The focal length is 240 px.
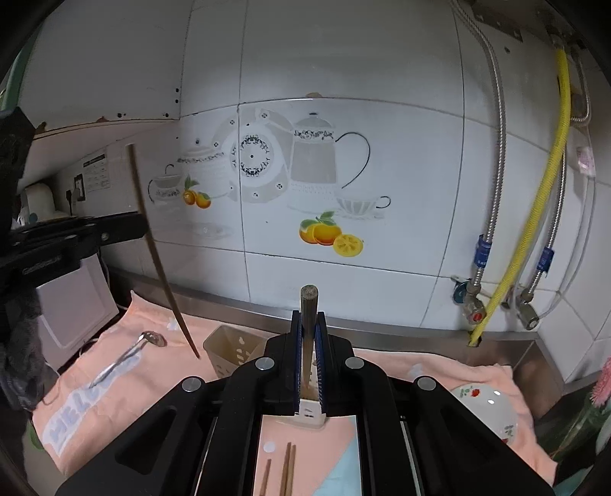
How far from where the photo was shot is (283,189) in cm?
33.9

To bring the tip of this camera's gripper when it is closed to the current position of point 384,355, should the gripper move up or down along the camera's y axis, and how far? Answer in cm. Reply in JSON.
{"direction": "down", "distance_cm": 14.0}

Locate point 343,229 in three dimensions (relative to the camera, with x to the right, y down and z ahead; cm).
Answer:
(5.7, -4.5, 34.4)

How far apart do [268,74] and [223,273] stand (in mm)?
363

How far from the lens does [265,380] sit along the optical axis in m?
0.071

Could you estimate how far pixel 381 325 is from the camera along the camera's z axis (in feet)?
1.301

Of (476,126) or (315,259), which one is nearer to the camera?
(476,126)

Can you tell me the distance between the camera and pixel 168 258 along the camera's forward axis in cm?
46.5

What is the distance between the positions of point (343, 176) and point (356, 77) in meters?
0.148

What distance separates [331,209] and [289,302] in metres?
0.192

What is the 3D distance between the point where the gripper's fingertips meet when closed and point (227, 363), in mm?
219

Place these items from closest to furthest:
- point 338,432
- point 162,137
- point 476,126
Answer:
point 476,126 → point 338,432 → point 162,137

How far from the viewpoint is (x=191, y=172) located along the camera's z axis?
359 mm

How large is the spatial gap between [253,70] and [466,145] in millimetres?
327

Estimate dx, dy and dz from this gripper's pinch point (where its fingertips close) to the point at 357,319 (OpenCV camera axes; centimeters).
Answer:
(9.4, 7.4, 28.0)

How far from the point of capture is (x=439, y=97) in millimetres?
223

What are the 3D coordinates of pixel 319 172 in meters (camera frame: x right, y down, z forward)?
(0.021, -0.122, 0.315)

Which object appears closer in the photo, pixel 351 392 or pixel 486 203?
pixel 351 392

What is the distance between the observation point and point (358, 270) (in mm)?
368

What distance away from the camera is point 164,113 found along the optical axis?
279 millimetres

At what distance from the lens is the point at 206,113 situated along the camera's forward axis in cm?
30.7

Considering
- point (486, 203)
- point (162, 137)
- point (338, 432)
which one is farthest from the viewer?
point (162, 137)

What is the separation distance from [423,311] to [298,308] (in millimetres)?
228

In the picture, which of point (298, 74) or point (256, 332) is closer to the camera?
point (298, 74)

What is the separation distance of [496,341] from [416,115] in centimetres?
43.1

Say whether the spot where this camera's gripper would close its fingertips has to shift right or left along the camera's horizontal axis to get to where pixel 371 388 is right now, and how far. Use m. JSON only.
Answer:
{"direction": "right", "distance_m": 0.019}

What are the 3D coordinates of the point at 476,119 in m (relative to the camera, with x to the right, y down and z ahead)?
(0.240, -0.196, 0.219)
